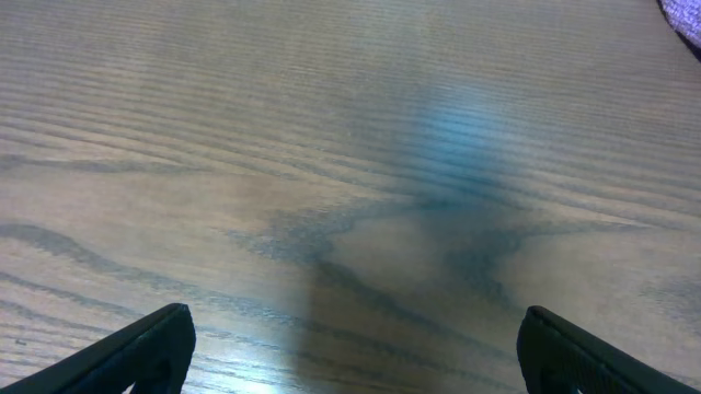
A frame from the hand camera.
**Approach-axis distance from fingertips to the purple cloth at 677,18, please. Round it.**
20 cm

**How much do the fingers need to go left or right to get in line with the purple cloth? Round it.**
right 22 cm

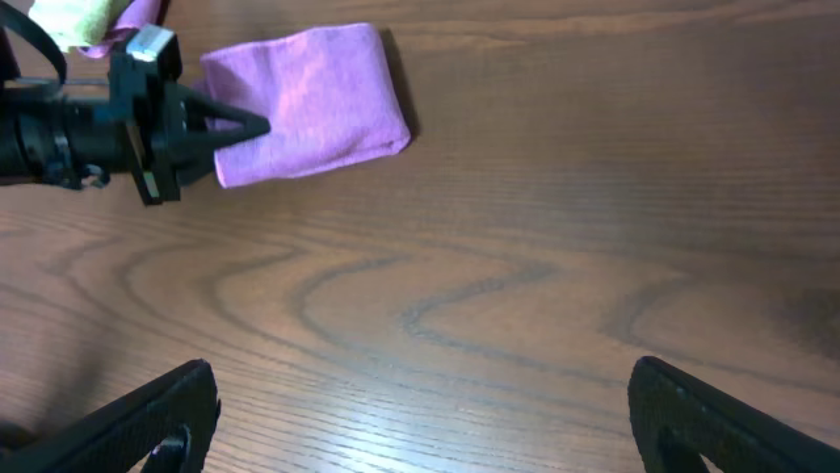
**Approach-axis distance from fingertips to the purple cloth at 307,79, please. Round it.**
29 cm

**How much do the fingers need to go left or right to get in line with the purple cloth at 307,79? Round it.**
left 9 cm

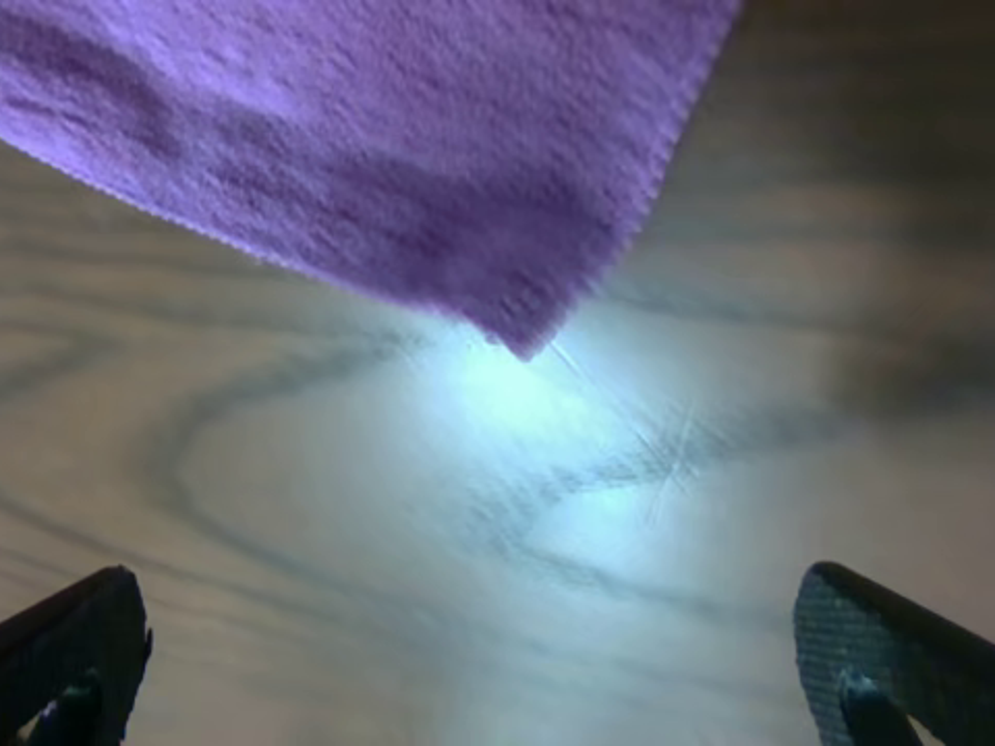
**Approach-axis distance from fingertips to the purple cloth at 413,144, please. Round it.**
5 cm

